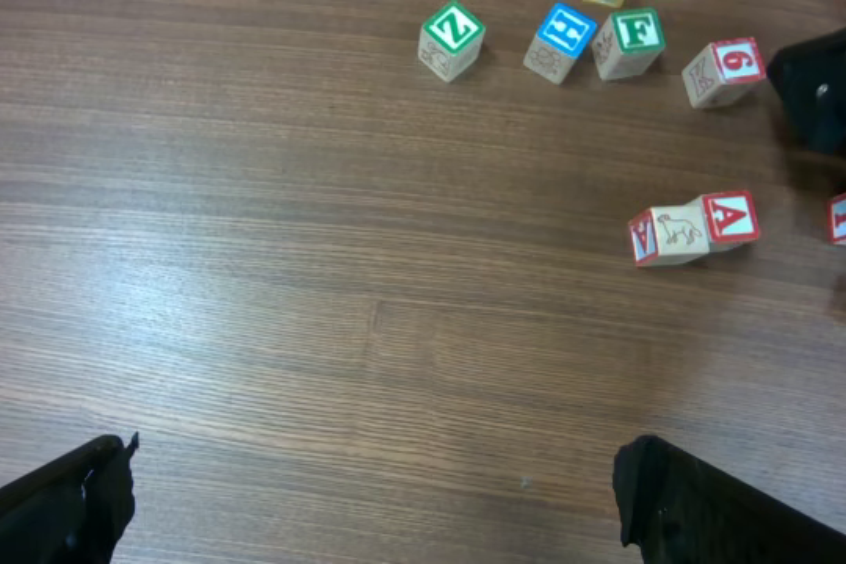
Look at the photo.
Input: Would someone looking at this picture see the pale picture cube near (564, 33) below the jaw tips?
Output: No.
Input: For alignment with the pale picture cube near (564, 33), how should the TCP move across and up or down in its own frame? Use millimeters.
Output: To center the pale picture cube near (564, 33) on the tool axis, the gripper moves 115 millimeters to the right and 73 millimeters up.
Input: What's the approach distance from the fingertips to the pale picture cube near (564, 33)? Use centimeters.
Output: The pale picture cube near (564, 33) is 28.8 centimeters ahead.
